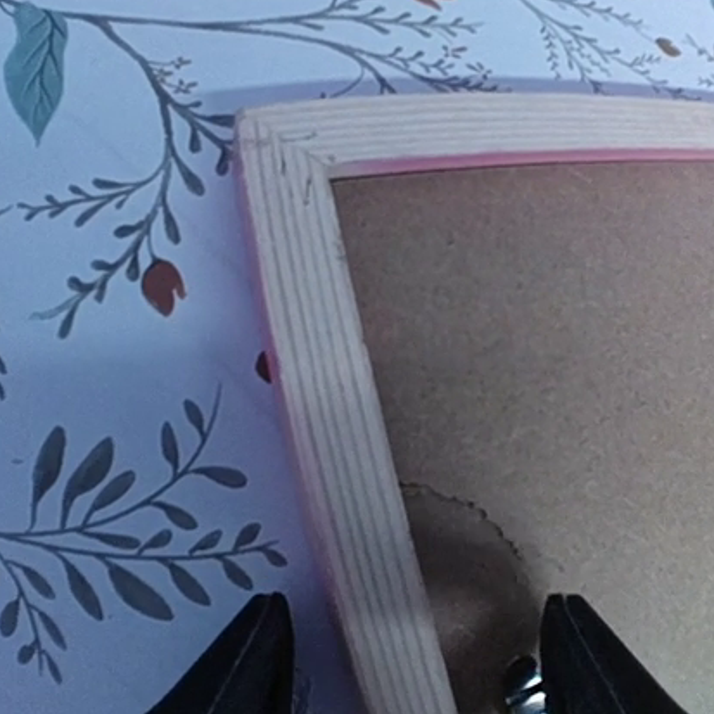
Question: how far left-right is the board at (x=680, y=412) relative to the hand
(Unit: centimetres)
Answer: 5.7 centimeters to the right.

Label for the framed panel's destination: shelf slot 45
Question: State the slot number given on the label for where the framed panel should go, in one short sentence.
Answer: The framed panel should go in shelf slot 45.

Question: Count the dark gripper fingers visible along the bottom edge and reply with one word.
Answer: Two

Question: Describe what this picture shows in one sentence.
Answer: A brown board with a pale wooden frame and pink edges lies on a light surface printed with leafy branches, with two dark gripper fingers at the bottom of the view.

